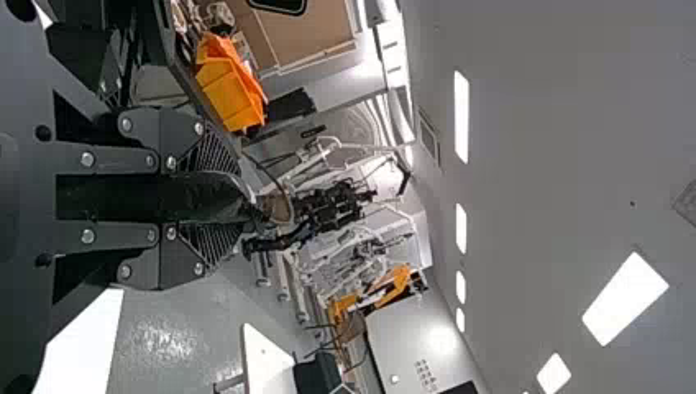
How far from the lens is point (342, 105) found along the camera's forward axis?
5.260 m

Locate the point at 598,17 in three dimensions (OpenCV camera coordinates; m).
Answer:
(1.355, -0.988, 1.957)

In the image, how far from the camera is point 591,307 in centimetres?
294.8

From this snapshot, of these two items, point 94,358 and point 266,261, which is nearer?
point 94,358

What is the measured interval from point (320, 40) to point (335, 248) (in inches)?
116.09

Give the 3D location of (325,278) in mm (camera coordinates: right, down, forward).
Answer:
(-434, 1297, 5569)

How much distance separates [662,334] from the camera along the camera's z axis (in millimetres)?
2385

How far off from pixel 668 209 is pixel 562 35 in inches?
47.96

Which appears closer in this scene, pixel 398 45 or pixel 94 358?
pixel 94 358

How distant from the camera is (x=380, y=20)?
178.47 inches

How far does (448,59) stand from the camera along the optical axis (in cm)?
404.7

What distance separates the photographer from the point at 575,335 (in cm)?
355.6

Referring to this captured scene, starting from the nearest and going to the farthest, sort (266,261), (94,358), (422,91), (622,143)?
(94,358), (622,143), (266,261), (422,91)

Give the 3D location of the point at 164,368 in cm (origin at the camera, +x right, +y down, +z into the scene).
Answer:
(-93.7, 86.2, 175.5)

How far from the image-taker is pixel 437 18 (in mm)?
3943

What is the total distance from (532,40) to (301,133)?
3269 millimetres

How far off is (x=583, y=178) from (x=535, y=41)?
104.1 cm

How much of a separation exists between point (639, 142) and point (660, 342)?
1464 mm

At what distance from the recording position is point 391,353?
26.728 feet

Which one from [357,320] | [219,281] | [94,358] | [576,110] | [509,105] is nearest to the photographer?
[94,358]

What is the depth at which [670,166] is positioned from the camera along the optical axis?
1.868m

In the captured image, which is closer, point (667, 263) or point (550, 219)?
point (667, 263)

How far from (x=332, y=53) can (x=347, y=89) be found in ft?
4.476
